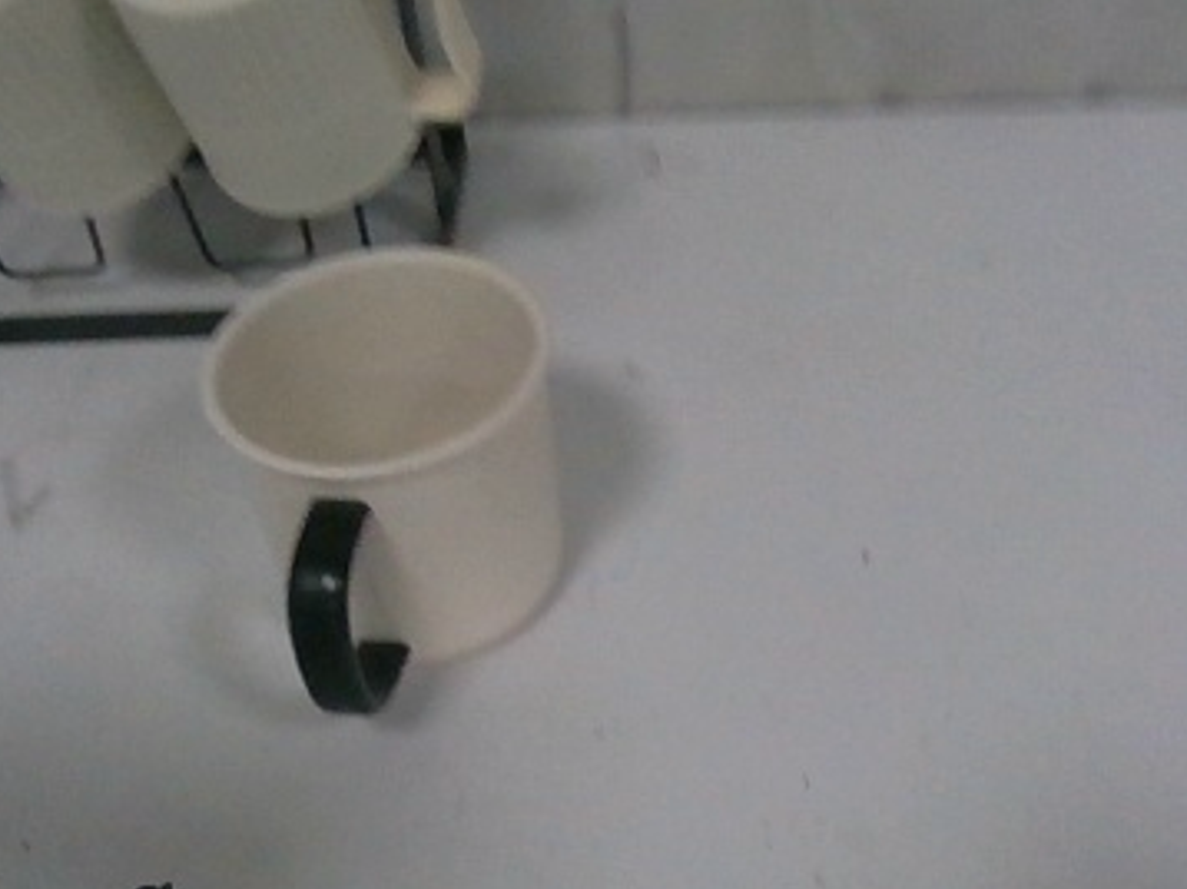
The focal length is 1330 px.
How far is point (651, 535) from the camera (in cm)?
42.8
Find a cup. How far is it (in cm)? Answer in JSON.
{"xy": [373, 389], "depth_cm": 40.5}
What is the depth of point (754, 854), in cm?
34.7
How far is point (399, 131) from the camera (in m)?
0.437
